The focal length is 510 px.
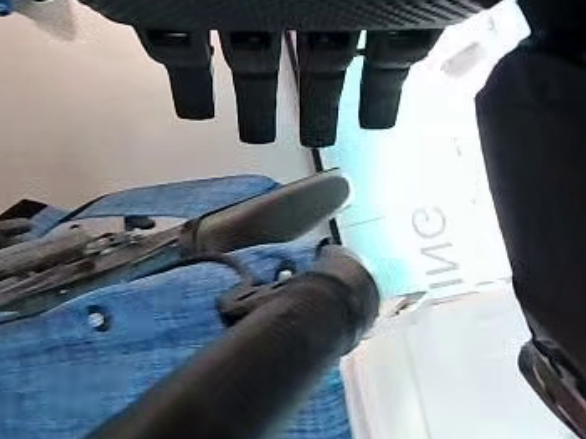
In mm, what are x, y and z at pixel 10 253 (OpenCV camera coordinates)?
(-188, 22, 339)

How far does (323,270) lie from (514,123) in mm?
81

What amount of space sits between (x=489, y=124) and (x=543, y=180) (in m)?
0.01

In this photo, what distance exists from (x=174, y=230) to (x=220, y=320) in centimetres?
10.1

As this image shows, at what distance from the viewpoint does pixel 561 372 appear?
0.279 feet

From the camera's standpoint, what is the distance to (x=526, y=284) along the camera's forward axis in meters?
0.08

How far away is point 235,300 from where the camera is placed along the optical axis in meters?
0.22

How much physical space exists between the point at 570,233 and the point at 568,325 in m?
0.02

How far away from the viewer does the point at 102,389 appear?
275 mm

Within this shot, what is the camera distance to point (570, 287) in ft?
0.25

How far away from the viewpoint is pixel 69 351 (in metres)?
0.28

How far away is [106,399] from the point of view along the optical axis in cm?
27.4

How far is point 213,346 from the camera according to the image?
102mm

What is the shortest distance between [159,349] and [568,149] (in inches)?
9.21

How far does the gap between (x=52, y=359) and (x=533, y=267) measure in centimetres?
27.6

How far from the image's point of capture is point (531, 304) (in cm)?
8.5

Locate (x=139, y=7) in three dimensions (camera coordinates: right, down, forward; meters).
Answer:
(-0.021, -0.030, 0.069)

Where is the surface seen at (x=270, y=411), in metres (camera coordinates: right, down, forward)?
(-0.004, 0.036, 0.096)
